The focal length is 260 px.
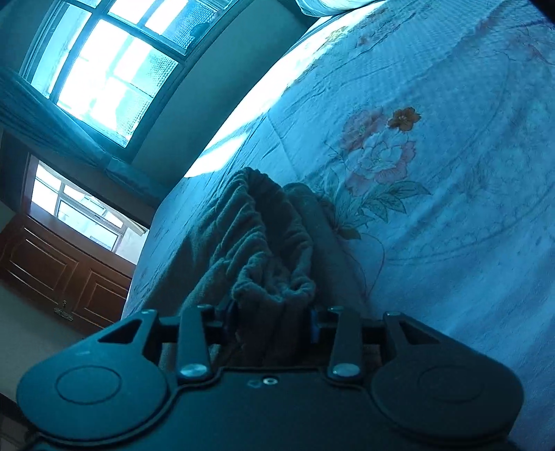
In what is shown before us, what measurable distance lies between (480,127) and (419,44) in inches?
7.48

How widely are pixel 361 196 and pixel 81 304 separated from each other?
252.9 cm

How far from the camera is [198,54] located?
1.351 meters

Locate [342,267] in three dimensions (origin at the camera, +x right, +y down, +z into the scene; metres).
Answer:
(0.041, 0.018, 0.146)

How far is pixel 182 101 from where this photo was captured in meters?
1.500

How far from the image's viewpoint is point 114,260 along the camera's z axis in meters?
2.397

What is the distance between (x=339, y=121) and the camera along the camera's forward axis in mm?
263

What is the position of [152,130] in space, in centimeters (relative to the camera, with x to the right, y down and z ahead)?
(-84.3, -74.9, 158.5)

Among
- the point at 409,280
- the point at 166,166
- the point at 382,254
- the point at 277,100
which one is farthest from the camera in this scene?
the point at 166,166

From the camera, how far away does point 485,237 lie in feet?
0.310

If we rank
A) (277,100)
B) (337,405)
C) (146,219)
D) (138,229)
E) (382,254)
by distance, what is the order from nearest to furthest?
(337,405) < (382,254) < (277,100) < (146,219) < (138,229)

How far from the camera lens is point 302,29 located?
128.8cm

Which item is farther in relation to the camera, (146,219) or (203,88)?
(146,219)

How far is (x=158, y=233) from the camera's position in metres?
1.036

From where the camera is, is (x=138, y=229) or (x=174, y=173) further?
(x=138, y=229)

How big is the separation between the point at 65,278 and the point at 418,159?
268.7 cm

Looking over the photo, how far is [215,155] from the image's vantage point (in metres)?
0.815

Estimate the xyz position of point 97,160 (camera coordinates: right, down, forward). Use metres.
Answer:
(-1.268, -0.552, 1.509)

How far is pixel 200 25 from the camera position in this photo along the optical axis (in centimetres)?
150.9

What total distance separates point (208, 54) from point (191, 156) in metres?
0.740

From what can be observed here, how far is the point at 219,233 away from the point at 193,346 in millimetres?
131

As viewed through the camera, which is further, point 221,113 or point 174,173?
point 174,173

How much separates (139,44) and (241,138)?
1.599 meters
